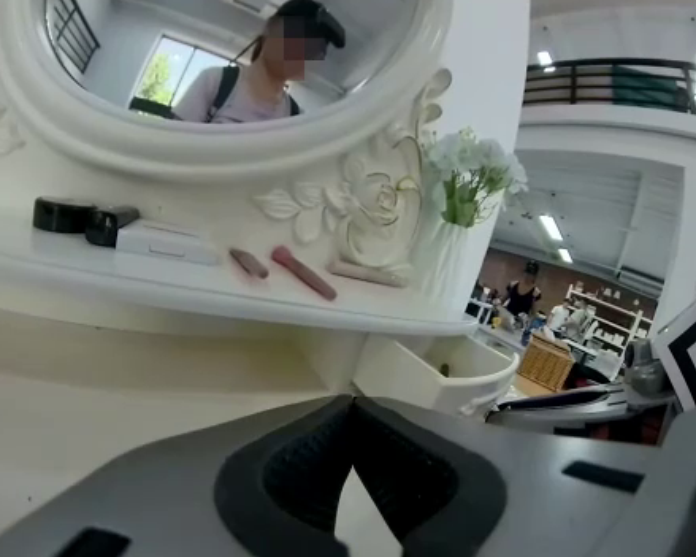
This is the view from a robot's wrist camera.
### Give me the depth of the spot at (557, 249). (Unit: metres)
3.351 metres

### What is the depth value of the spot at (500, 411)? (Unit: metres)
0.150 metres

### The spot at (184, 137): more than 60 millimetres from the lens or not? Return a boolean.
true

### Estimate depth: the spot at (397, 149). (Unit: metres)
0.273 metres

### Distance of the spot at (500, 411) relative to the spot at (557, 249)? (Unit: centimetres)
478.4 centimetres

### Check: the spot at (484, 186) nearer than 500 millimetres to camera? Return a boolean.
true

